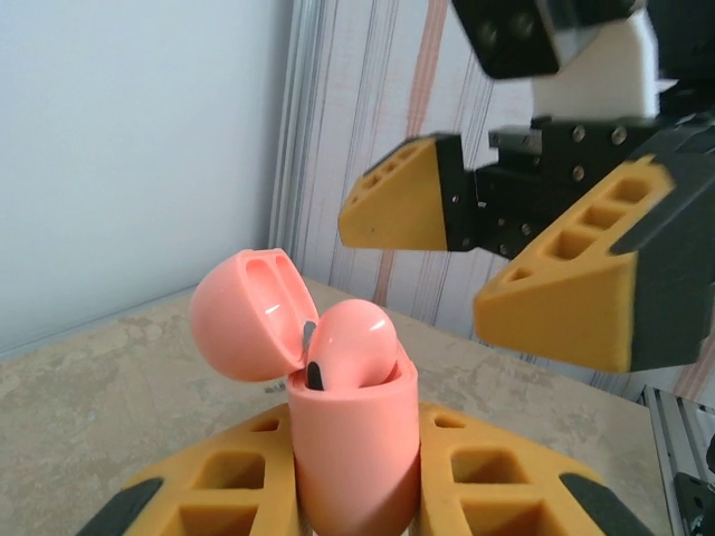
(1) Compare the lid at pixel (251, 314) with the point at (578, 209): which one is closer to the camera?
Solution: The lid at pixel (251, 314).
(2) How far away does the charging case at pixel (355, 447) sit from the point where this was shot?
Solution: 6.1 cm.
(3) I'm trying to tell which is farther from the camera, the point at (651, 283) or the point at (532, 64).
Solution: The point at (532, 64).
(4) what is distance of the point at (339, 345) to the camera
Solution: 6.8 cm.
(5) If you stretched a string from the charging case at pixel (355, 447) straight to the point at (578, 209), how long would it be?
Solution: 9.5 cm.
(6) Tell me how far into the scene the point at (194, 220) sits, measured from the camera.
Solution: 82.7 cm.
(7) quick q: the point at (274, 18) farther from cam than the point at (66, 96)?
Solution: Yes.
